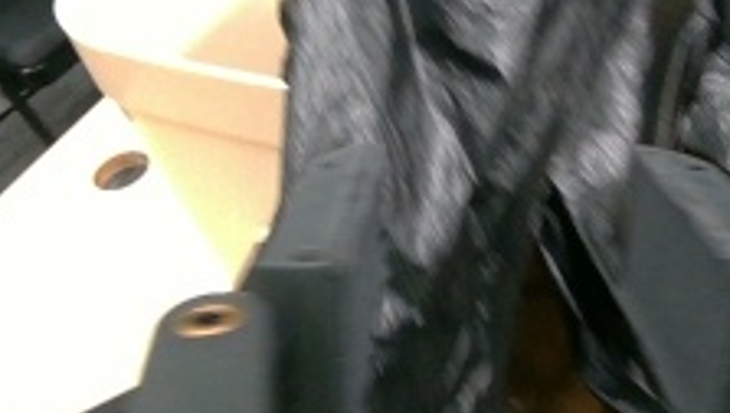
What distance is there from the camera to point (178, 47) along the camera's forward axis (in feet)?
0.814

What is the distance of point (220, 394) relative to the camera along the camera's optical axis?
0.207 ft

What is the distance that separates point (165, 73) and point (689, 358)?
0.485 feet

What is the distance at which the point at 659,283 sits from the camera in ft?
0.297

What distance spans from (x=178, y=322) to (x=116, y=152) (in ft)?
1.992

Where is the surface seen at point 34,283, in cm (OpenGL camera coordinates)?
(-24.0, -5.5, -55.3)

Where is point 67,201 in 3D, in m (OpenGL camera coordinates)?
(-0.241, 0.005, -0.610)

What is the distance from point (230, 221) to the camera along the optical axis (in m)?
0.236

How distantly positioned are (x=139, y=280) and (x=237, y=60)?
307mm

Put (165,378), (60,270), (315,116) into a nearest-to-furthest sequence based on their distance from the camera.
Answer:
(165,378) → (315,116) → (60,270)

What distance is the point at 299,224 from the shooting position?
0.279 ft

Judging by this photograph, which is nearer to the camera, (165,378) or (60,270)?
(165,378)

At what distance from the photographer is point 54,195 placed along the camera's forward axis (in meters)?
0.620

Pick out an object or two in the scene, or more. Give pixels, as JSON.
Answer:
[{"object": "bag", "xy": [489, 24]}]

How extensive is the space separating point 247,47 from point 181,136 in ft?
0.251

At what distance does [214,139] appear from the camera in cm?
20.2

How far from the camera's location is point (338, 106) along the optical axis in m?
0.149

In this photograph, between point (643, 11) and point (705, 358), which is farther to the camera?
point (643, 11)
